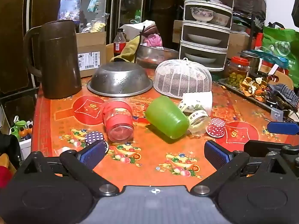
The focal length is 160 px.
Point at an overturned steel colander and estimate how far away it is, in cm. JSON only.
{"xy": [120, 79], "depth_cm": 51.4}
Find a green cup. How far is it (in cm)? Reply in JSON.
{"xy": [167, 117], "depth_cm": 32.5}
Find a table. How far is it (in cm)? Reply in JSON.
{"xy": [150, 158], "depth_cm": 29.2}
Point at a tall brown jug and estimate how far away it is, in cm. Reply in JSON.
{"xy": [55, 58], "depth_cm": 41.6}
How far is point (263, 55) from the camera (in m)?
0.848
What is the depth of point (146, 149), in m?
0.313
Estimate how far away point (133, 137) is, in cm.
34.0
